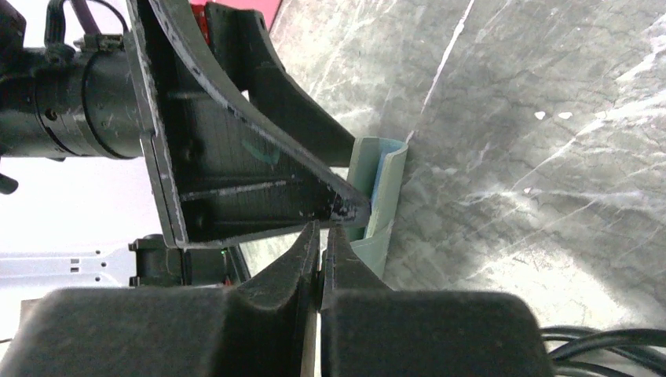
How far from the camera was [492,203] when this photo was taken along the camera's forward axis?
17.7cm

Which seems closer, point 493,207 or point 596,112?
point 596,112

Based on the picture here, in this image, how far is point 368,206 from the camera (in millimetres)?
155

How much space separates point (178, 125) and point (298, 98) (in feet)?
0.33

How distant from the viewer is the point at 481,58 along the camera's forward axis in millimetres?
182

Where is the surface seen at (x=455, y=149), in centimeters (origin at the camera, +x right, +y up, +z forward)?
(6.7, 2.2, 19.6)

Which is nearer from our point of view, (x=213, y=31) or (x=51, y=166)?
(x=213, y=31)

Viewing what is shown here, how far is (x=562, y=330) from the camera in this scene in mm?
148

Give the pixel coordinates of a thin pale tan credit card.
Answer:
(309,353)

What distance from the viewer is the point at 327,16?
12.34 inches

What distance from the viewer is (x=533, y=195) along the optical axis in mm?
159

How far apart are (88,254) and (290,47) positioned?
1.148ft

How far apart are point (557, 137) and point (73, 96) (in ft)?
0.74

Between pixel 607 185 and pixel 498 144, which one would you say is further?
pixel 498 144

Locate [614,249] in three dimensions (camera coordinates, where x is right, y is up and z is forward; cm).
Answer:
(10.9, -2.5, 13.4)

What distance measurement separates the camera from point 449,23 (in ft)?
0.66

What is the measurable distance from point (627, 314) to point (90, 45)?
268 mm

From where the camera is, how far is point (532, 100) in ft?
0.53
